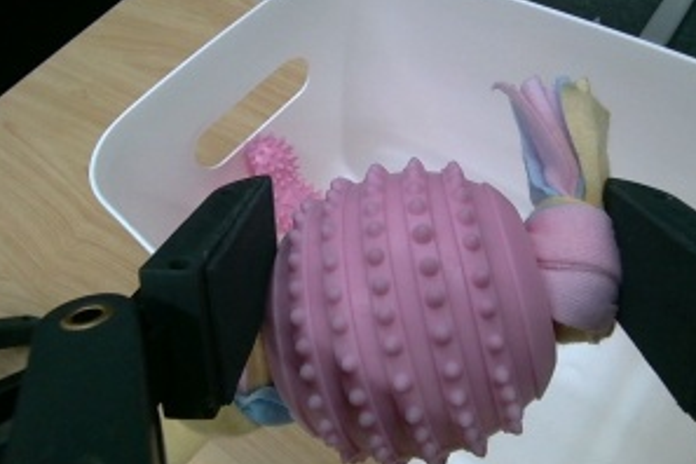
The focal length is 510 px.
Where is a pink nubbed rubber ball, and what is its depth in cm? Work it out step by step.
Pixel: (408, 333)
Endpoints: (270, 359), (540, 274)
Apparent size = sqrt((540 - 270)^2 + (359 - 274)^2) = 283 px
True size ≈ 4.2 cm
Depth = focal length * true size / apparent size = 510 * 4.2 / 283 = 7.6 cm
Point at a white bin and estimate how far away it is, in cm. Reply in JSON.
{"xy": [408, 36], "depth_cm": 28.9}
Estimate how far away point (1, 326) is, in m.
0.305
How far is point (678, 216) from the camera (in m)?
0.076
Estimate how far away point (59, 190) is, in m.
0.401
